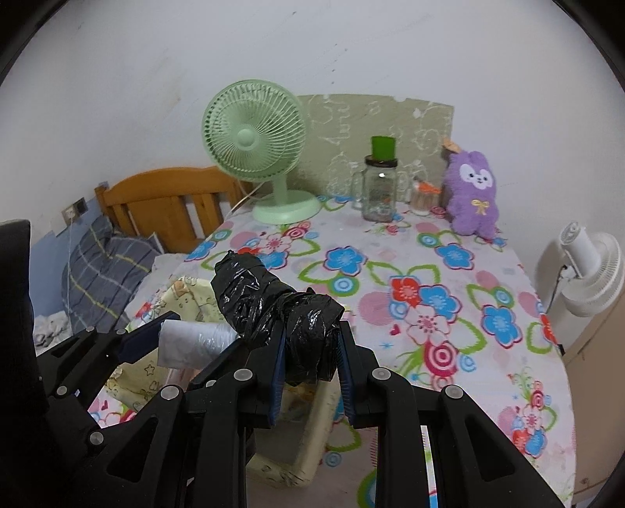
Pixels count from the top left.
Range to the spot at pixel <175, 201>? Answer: Approximately 77.3 centimeters.
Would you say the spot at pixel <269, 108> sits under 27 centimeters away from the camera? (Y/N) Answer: N.
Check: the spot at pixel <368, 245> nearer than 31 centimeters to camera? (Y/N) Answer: N.
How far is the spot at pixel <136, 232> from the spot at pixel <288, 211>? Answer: Approximately 91.7 centimeters.
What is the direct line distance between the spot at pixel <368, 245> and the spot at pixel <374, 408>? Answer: Approximately 40.6 centimeters.
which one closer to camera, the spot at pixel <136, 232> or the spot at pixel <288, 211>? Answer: The spot at pixel <288, 211>.
